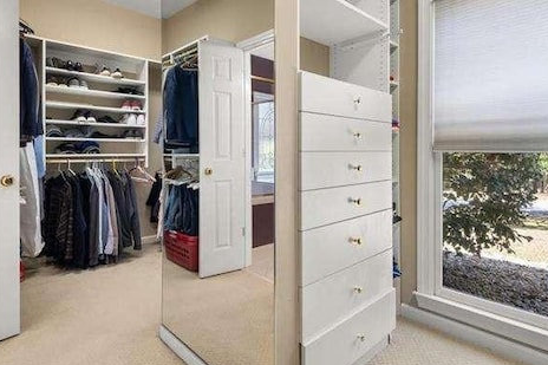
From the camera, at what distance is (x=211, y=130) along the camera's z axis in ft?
5.50

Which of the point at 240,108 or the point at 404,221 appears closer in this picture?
the point at 240,108

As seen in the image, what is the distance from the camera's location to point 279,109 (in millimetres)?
1364

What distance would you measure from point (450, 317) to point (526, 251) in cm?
59

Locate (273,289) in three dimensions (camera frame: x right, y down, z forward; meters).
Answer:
(0.00, 0.41, 1.36)

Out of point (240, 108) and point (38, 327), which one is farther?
point (38, 327)

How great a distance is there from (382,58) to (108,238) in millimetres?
2808

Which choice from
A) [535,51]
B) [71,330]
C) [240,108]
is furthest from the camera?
[71,330]

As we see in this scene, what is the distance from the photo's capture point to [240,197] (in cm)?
155

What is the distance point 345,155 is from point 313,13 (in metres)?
0.76

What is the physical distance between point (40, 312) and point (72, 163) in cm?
165

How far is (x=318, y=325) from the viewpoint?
59.5 inches

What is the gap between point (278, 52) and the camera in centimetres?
136

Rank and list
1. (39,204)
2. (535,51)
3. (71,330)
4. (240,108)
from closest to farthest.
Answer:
(240,108), (535,51), (71,330), (39,204)

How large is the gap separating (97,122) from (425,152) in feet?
10.2

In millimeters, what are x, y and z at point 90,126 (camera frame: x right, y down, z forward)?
(-1950, -591, 3680)

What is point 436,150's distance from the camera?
2226 mm

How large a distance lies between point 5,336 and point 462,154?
2.98m

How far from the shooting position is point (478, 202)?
7.29 ft

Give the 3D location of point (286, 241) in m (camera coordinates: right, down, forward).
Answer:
(0.05, 0.23, 1.40)

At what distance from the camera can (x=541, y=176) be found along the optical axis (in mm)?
1989

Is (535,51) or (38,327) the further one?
(38,327)

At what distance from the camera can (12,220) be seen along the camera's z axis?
2.05m
